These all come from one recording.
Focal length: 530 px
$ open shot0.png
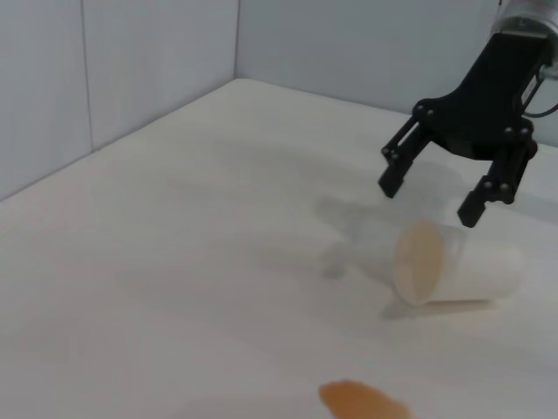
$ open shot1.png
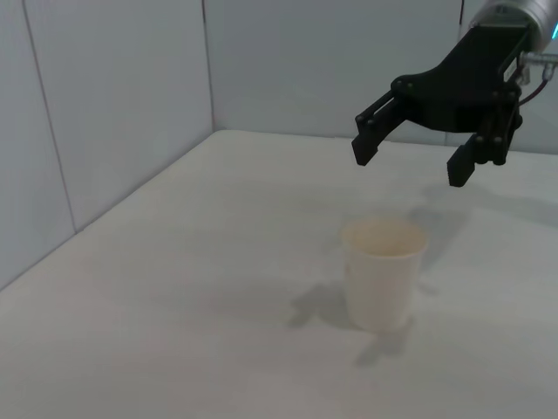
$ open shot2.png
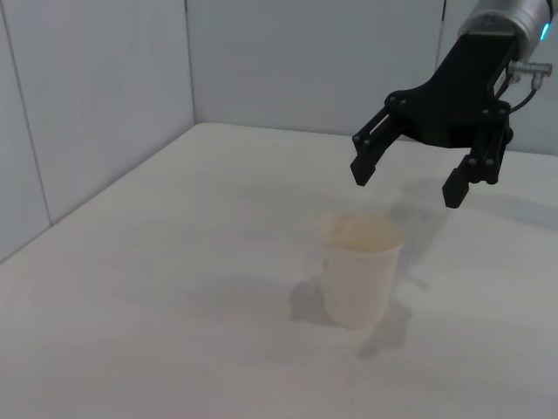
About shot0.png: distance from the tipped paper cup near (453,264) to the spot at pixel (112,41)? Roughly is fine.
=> roughly 43cm
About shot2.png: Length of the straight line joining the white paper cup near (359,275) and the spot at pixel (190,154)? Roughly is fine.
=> roughly 45cm
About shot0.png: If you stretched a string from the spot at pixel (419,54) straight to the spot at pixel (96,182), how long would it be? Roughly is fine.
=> roughly 54cm
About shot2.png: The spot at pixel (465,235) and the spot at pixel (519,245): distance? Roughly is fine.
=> roughly 6cm
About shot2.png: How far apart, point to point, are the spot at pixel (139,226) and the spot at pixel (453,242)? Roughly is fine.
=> roughly 35cm
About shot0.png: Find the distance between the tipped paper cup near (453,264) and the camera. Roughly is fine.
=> roughly 42cm
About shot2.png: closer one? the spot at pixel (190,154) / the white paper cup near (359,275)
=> the white paper cup near (359,275)
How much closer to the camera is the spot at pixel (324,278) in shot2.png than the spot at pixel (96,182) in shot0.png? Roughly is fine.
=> 10cm
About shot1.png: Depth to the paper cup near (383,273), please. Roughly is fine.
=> roughly 42cm
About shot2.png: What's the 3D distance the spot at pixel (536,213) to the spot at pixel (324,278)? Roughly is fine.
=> roughly 34cm
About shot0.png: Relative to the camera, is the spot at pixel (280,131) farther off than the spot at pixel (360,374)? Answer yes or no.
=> yes
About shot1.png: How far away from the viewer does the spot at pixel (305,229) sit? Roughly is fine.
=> roughly 62cm
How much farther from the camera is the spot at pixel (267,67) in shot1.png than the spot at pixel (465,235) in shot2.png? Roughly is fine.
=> 27cm
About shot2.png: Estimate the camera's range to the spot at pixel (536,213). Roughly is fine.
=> roughly 65cm
